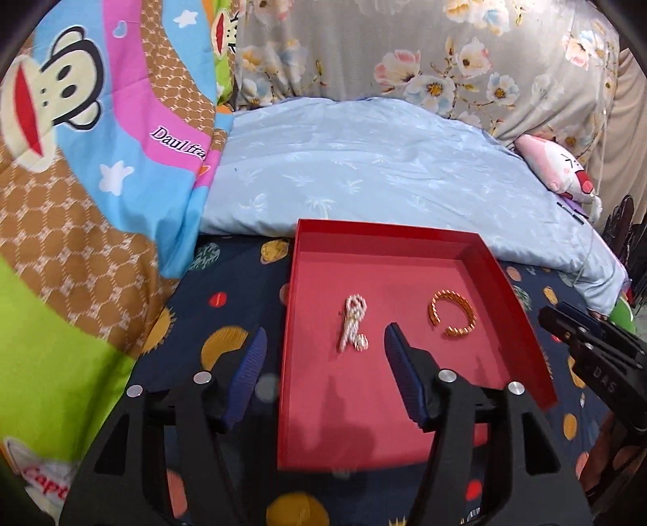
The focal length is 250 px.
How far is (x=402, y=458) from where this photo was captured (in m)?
0.144

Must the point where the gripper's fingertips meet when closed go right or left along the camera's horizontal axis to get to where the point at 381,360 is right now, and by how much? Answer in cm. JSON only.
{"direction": "right", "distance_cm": 5.3}

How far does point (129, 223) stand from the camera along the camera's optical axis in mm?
231

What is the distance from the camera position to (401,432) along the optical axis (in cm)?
16.2

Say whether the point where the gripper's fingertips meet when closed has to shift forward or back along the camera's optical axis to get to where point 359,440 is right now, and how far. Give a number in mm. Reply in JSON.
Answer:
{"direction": "forward", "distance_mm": 27}

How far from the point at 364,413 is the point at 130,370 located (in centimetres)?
22.8

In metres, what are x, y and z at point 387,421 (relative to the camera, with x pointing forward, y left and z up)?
(0.169, -0.053, -0.130)

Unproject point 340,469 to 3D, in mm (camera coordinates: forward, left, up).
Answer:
(139, -13, -155)

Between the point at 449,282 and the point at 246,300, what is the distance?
24.2 centimetres

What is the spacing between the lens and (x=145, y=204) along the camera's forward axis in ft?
0.783

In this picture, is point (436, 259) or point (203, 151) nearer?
point (436, 259)

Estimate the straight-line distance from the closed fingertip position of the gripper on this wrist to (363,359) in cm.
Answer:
10.2

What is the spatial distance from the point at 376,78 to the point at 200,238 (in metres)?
0.907

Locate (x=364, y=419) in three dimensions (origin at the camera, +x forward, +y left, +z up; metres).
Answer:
(0.171, -0.033, -0.126)

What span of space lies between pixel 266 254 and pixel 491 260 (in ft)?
0.920

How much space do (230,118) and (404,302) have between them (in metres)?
0.611

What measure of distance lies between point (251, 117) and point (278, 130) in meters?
0.141

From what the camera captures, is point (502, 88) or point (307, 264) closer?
point (307, 264)

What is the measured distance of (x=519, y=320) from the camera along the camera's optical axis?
199 millimetres

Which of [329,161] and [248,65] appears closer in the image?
[329,161]

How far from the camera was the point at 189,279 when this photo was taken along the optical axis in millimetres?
266

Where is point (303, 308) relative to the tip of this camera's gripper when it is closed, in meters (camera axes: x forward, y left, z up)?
(0.116, 0.020, -0.011)

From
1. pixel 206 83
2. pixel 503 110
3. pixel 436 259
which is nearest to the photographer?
pixel 436 259

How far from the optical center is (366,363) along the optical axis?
208 millimetres

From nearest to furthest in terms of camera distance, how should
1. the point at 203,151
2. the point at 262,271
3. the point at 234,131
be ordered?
the point at 262,271
the point at 203,151
the point at 234,131

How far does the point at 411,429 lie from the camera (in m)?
0.164

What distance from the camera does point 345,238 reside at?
0.291 metres
